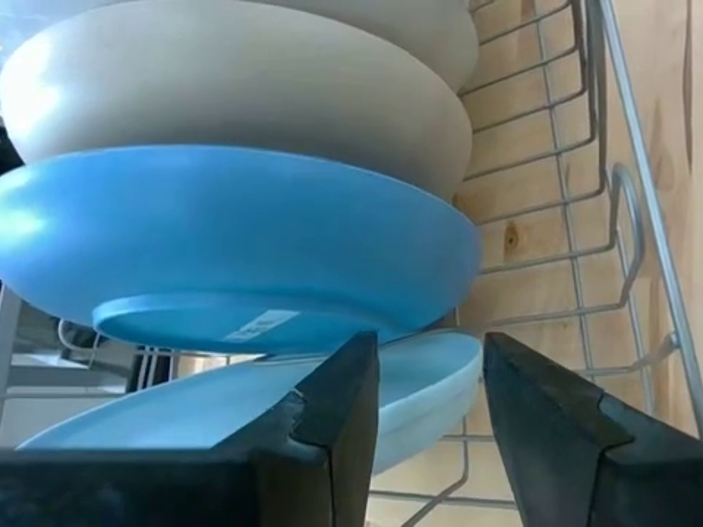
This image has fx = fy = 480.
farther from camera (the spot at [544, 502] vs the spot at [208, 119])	the spot at [208, 119]
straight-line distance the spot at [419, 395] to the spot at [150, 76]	12.1 cm
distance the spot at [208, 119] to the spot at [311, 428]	10.7 cm
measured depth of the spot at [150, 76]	14.0 cm
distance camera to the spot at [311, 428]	6.3 cm
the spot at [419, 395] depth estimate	14.0 cm
